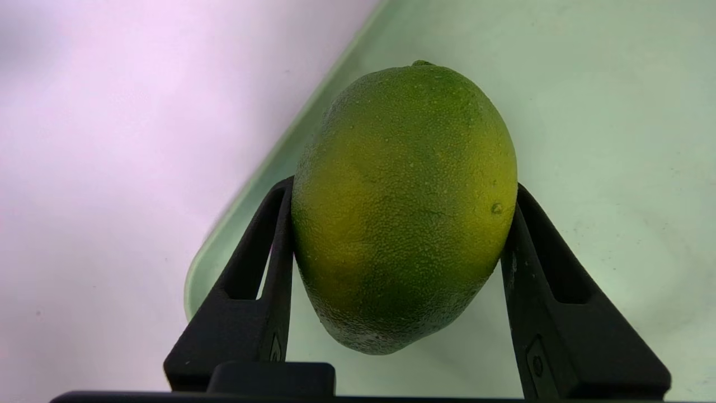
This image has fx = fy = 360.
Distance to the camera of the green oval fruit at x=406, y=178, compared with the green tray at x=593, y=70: closer.
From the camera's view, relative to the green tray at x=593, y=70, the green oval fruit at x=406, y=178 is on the left.
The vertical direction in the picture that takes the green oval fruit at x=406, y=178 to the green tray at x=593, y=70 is up.
